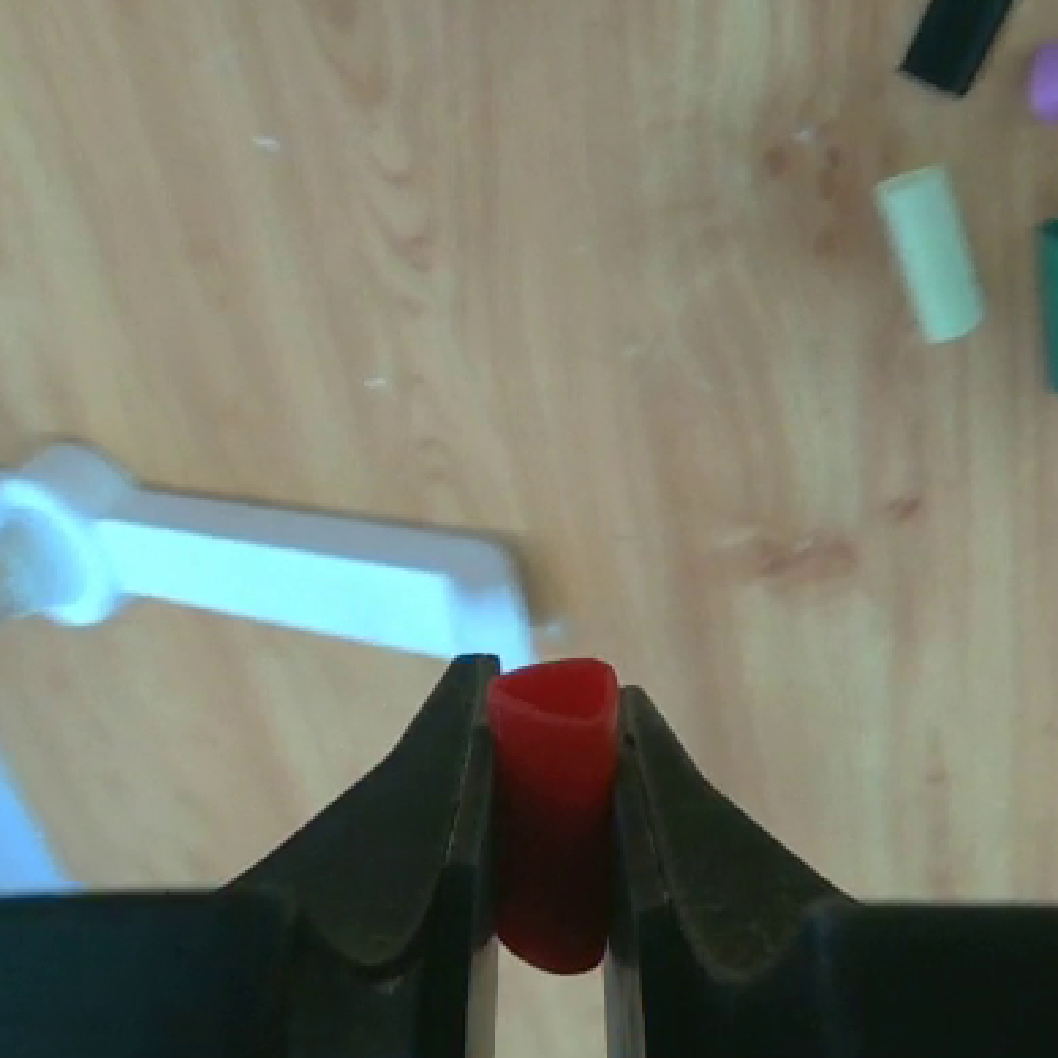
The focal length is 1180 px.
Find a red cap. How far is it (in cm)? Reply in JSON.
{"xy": [550, 703], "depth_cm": 12.0}
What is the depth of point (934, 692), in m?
0.275
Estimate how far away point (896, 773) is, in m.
0.295
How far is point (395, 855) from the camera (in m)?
0.085
